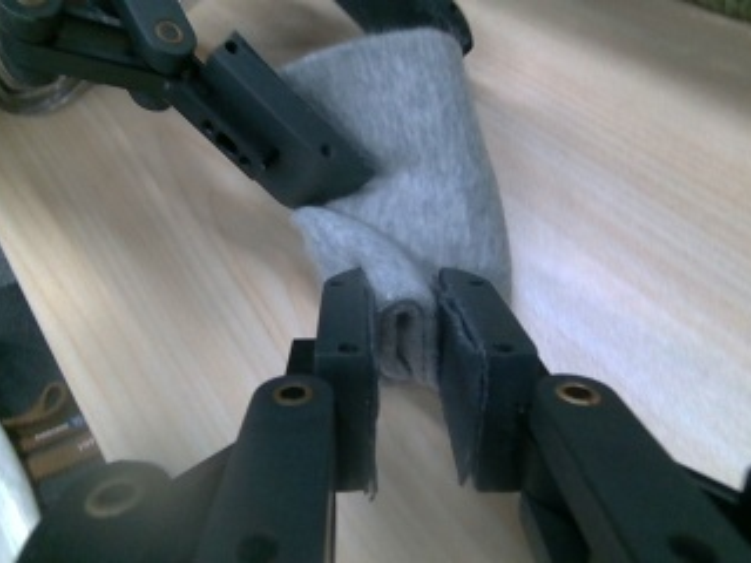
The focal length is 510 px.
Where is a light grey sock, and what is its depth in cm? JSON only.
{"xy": [416, 226], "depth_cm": 9.6}
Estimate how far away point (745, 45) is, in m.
0.128
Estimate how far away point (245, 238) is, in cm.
15.4
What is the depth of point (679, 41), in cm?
13.5
